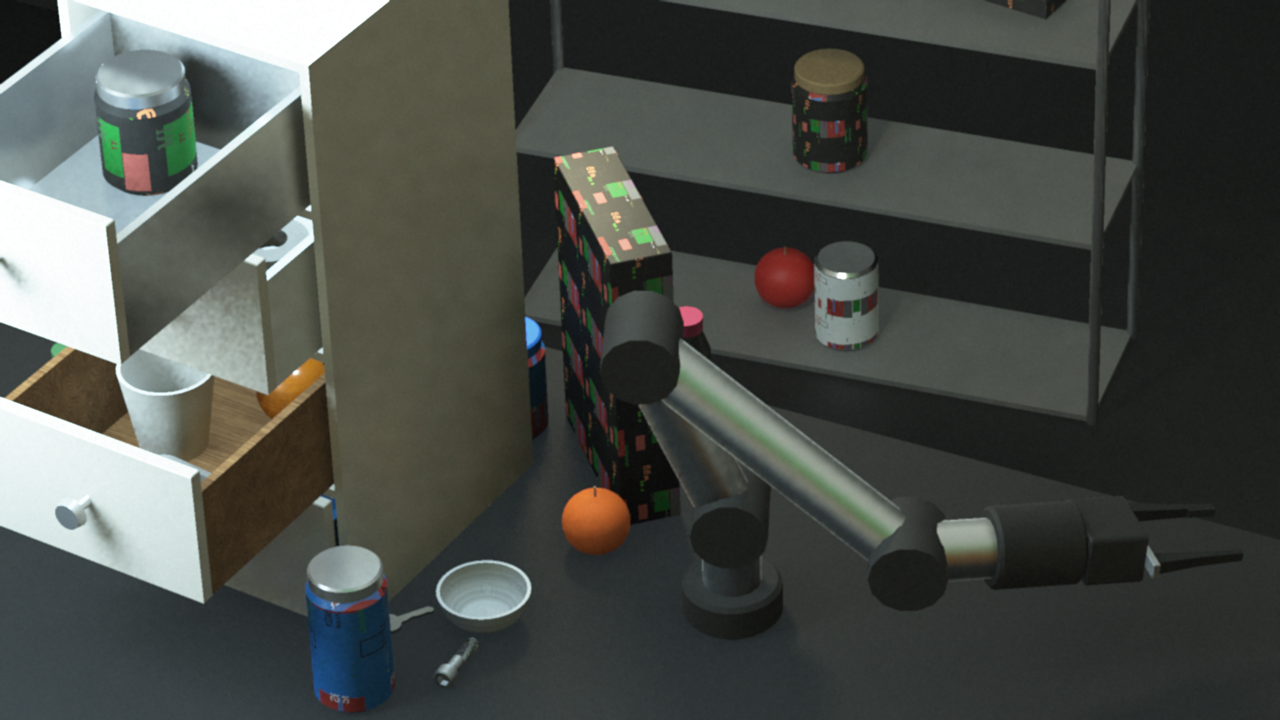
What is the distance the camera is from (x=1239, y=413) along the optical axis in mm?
5549

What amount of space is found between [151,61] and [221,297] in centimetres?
20.0

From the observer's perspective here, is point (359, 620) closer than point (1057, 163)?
Yes

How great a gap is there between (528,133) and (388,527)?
150.2 cm

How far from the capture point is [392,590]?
4.221 meters

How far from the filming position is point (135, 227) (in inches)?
147.07

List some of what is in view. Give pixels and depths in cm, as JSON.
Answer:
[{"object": "bolt", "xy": [455, 664], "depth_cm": 412.5}]

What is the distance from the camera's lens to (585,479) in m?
4.356

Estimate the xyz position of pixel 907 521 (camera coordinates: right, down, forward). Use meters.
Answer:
(0.222, 0.134, 4.032)

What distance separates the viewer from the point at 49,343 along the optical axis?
4.554m

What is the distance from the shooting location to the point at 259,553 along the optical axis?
4.181 metres

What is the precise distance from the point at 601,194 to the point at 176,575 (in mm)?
529

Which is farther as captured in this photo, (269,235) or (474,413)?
(474,413)

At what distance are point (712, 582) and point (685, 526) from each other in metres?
0.150

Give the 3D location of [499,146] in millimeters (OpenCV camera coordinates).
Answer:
(-120, -183, 4155)

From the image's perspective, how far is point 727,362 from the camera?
18.574ft

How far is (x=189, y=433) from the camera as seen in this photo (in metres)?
4.117

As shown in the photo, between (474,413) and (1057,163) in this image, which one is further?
(1057,163)
